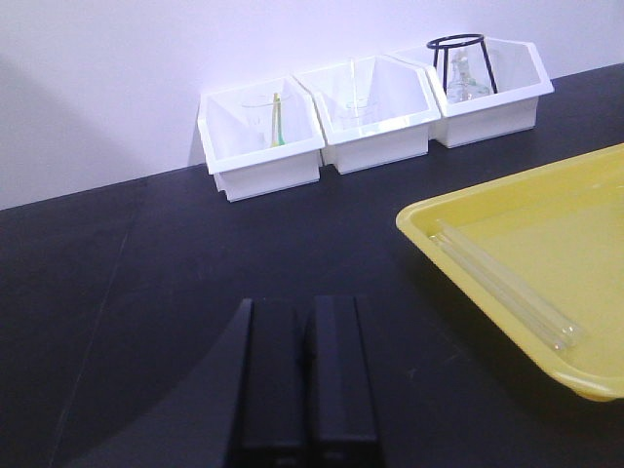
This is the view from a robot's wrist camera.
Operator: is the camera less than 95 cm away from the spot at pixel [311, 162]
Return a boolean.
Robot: True
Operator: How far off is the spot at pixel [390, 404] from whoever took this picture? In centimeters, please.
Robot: 8.0
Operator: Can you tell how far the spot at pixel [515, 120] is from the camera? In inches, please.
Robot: 26.7
